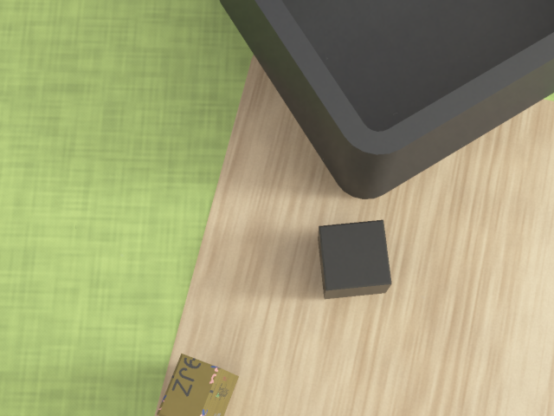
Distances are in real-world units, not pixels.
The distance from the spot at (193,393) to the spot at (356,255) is 8.5 cm.
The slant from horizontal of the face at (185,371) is 0°.
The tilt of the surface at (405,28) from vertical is 90°.
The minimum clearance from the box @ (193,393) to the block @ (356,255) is 4.5 cm.
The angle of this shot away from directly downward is 15°.
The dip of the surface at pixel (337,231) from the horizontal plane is 0°.
